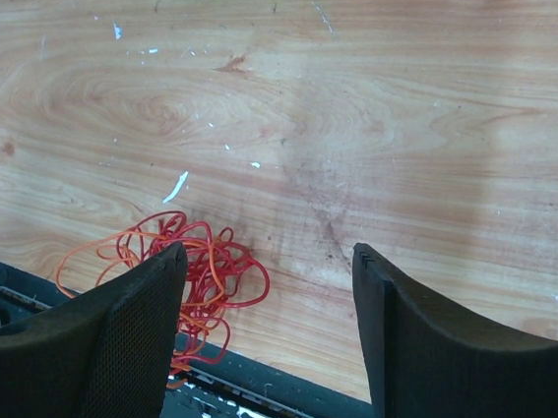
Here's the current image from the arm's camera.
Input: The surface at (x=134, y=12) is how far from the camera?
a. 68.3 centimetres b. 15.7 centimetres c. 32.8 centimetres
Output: c
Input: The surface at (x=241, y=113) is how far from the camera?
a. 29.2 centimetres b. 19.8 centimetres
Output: a
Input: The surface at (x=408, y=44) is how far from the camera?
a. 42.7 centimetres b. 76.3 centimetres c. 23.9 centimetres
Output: c
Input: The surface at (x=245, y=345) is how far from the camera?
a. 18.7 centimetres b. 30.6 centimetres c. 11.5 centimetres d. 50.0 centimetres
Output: b
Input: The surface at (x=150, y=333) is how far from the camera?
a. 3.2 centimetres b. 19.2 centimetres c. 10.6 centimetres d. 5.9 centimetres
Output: c
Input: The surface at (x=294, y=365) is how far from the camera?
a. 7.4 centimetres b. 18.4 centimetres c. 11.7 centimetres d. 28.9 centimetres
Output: d
